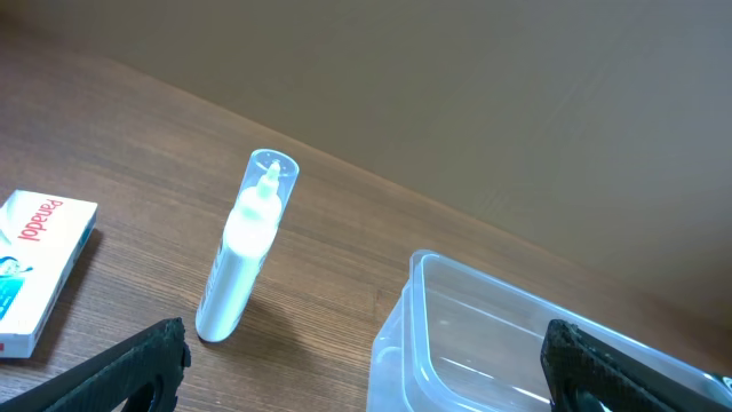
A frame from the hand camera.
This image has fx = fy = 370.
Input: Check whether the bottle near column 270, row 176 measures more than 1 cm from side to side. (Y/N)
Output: Y.
